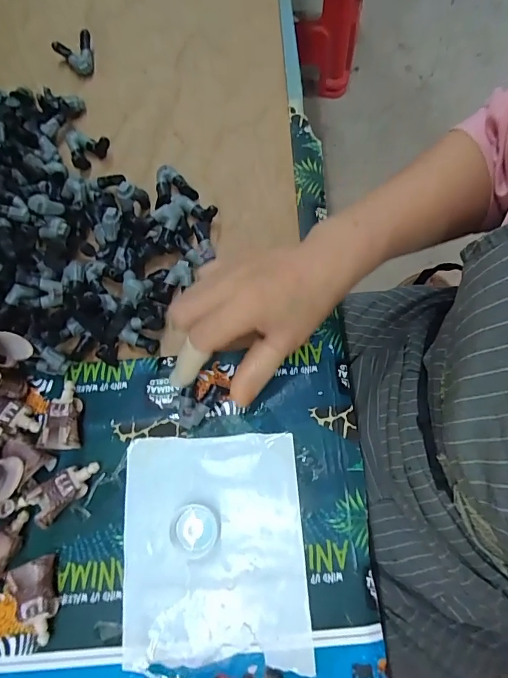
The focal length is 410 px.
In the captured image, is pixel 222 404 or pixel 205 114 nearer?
pixel 222 404

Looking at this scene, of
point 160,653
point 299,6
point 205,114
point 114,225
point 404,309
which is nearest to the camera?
point 160,653

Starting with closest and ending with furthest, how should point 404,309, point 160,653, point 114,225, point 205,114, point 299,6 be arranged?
point 160,653 → point 114,225 → point 205,114 → point 404,309 → point 299,6

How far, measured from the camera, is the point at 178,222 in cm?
34.1

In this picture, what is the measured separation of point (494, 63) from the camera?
139.9 centimetres

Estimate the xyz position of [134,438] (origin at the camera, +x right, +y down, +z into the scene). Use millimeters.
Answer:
(-89, 74, 308)

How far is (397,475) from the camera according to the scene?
0.332 metres

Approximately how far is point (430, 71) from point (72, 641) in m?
1.639

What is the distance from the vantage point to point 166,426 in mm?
310

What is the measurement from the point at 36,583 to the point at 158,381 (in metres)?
0.151

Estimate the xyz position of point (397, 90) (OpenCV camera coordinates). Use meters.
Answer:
(0.447, -0.775, 1.293)

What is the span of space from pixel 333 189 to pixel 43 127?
969 mm

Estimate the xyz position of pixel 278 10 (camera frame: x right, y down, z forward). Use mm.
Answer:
(25, -339, 428)

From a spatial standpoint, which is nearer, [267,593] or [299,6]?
[267,593]

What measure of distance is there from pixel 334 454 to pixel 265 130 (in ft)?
0.962

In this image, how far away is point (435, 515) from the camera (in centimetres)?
32.9

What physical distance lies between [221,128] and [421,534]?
398 millimetres

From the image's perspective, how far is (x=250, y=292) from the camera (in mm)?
271

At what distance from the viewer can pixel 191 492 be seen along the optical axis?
29.3cm

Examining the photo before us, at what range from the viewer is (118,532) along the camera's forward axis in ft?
0.942

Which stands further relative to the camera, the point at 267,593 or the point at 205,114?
the point at 205,114

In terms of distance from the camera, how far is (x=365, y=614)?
0.270 m

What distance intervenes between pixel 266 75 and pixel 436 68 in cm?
125.0
